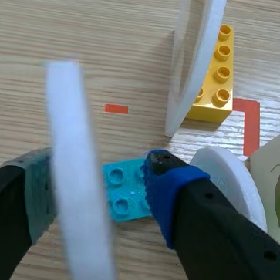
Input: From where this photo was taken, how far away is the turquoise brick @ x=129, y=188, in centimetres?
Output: It's 16.8 centimetres away.
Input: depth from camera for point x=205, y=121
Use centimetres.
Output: Roughly 20.9 centimetres.
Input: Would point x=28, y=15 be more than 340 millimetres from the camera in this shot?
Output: No.
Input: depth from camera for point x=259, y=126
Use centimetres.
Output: The depth is 20.9 centimetres.
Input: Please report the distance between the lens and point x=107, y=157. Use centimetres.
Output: I'd say 19.8 centimetres.
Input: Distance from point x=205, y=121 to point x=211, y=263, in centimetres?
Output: Best guess: 14.2 centimetres.
